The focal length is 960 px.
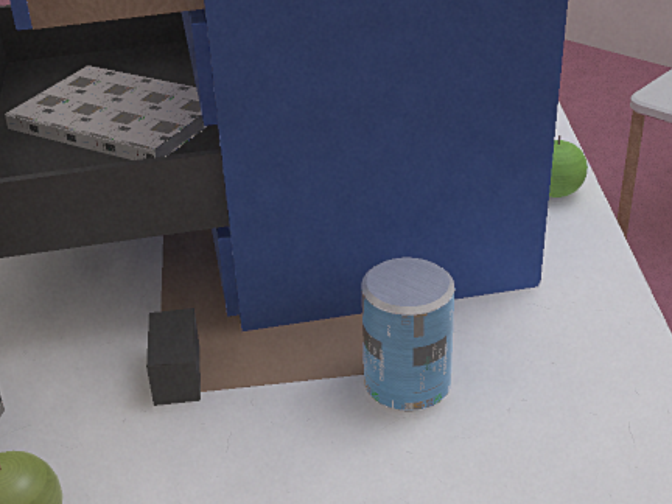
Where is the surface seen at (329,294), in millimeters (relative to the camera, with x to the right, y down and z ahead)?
(-7, 40, 900)

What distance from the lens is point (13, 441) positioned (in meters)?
0.796

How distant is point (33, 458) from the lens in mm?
697

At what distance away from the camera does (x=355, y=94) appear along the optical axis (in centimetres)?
79.0

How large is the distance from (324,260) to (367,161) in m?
0.106

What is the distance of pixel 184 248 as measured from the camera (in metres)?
1.023

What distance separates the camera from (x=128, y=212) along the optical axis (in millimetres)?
825

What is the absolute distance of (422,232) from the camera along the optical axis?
0.882 metres

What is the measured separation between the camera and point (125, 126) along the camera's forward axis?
3.207 ft

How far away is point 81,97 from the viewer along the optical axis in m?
1.041

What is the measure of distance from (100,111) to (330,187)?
1.039ft

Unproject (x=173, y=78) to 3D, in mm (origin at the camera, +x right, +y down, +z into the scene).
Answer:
(-191, -204, 1115)

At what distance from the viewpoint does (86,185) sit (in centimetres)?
80.2

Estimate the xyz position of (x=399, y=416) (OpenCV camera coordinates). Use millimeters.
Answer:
(52, 136, 809)
